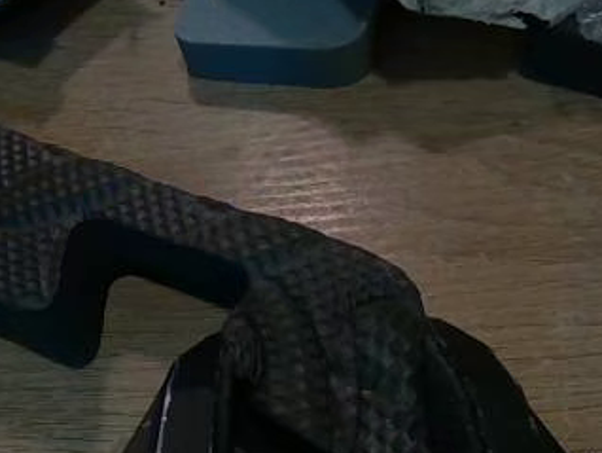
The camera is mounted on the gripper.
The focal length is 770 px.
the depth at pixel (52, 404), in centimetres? Estimated at 13.1 centimetres.
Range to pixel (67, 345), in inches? Its depth is about 4.8 inches.
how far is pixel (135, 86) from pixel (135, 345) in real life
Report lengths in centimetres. Estimated: 8.2 centimetres.
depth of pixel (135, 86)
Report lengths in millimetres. Its depth is about 194 millimetres.
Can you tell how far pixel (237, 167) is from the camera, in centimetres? 16.9 centimetres.
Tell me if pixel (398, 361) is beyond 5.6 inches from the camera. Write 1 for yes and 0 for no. 0
